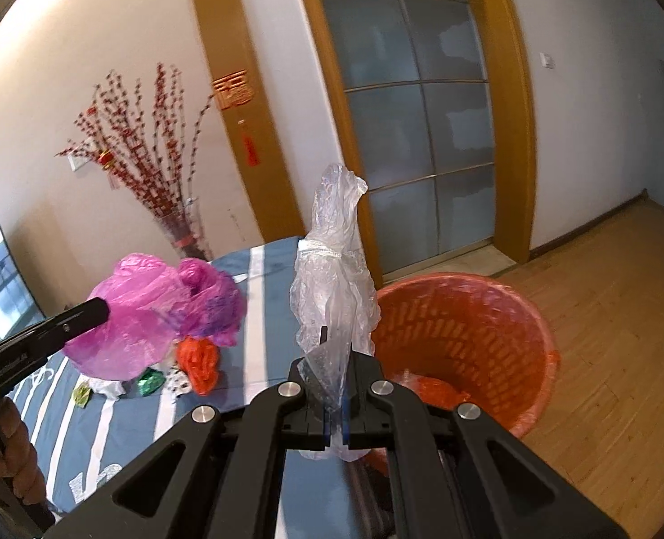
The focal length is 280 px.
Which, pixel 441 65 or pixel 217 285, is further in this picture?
pixel 441 65

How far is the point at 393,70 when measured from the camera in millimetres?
1039

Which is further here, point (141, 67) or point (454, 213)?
point (454, 213)

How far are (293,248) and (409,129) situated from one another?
1015 millimetres

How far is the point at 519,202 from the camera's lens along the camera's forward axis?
4.166ft

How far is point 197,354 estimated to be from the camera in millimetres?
294

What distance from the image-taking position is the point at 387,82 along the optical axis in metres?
1.068

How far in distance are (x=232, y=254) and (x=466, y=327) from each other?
0.514 m

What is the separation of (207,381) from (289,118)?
84.4 centimetres

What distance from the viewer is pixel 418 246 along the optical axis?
5.141ft

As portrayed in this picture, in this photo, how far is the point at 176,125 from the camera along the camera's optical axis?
55.1 centimetres

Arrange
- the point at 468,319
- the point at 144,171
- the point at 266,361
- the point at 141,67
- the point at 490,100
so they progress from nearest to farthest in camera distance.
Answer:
the point at 266,361
the point at 468,319
the point at 144,171
the point at 141,67
the point at 490,100

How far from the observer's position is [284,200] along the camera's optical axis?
95.4 centimetres

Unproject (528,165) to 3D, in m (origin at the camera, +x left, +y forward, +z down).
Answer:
(-1.014, 1.094, -0.535)

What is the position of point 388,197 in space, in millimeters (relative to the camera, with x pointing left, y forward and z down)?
(-287, 1374, -372)

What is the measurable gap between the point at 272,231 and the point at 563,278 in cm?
161.7

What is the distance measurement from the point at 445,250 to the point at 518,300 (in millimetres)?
1400

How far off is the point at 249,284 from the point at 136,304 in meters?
0.332

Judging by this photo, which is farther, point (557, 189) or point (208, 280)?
point (557, 189)

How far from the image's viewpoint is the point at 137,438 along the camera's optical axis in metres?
0.237

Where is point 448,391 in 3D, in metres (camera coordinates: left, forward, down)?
(-0.209, 0.433, 0.221)

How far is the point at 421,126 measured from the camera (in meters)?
1.206

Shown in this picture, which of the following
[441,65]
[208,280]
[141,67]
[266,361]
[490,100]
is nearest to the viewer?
[208,280]
